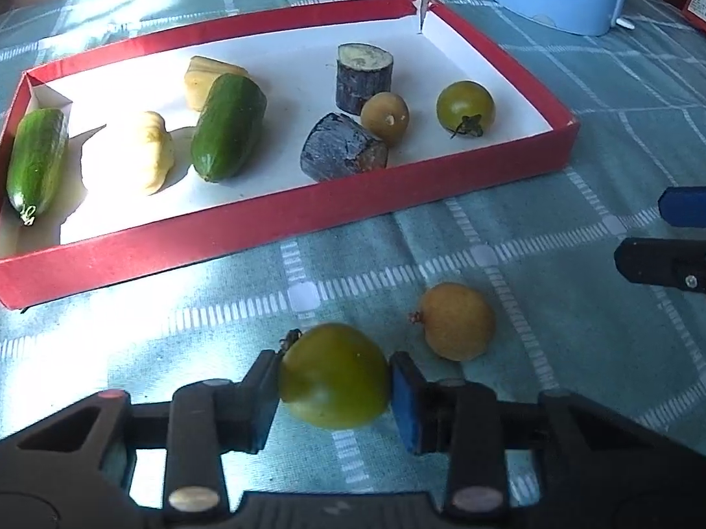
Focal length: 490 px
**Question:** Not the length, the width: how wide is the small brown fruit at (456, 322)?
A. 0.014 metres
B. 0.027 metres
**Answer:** B

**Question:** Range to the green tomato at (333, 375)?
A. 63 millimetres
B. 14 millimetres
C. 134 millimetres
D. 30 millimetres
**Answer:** C

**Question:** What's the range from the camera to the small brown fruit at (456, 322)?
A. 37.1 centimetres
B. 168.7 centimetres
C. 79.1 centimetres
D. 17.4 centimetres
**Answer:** D

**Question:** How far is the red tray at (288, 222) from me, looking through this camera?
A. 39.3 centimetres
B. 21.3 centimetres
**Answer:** B

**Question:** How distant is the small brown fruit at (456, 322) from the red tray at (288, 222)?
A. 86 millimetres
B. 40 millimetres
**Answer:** A

